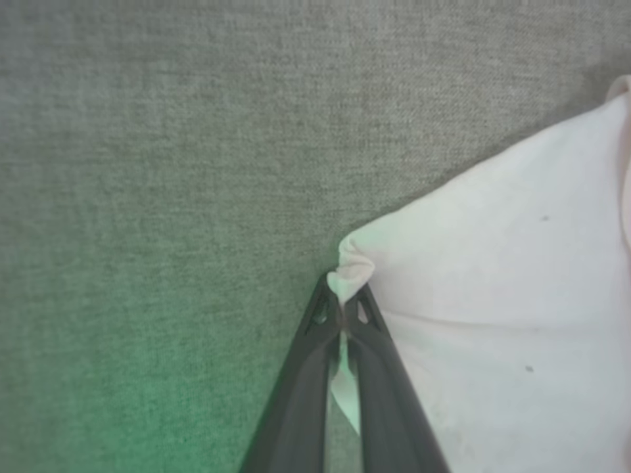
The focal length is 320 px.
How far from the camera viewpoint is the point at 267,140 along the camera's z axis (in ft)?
0.27

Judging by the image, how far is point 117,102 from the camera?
77mm

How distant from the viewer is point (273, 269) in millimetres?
85

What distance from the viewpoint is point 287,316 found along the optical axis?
8.7 centimetres

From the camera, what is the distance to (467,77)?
0.278 feet

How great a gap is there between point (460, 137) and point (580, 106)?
43 mm

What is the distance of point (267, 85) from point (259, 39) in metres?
0.01

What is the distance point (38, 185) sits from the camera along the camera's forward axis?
7.8cm

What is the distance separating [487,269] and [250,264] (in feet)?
0.23

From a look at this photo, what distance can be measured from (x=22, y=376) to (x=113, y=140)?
6.2 cm

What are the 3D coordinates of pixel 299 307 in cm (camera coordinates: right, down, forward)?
(-0.4, 1.9, 8.7)

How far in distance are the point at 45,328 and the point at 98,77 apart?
0.200 ft

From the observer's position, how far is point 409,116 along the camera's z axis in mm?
84

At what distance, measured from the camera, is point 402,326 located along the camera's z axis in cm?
9.3

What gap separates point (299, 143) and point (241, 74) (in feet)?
0.07

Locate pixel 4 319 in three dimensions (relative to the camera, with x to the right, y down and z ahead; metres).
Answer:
(-0.074, 0.020, 0.081)

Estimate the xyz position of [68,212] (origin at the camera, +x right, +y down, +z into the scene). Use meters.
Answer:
(-0.057, -0.006, 0.079)

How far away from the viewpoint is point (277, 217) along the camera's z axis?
3.30 inches
